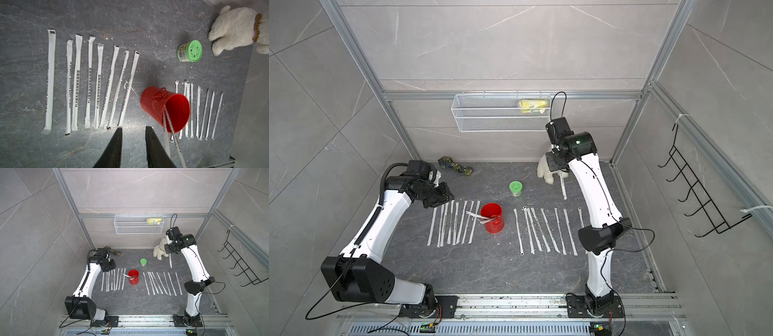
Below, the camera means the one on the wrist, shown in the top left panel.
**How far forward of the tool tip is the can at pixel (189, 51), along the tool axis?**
0.259m.

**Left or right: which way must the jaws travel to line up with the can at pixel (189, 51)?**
Right.

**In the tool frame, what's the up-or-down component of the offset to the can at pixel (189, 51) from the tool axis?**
Up 0.026m.

